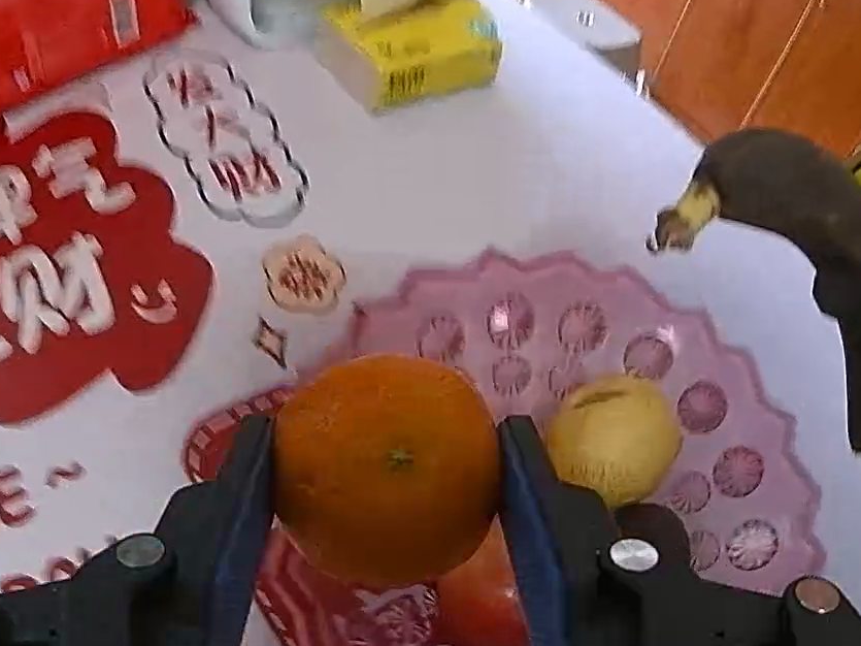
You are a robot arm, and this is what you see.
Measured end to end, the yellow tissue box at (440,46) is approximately 15.3 centimetres.
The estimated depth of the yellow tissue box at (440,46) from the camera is 49.6 centimetres.
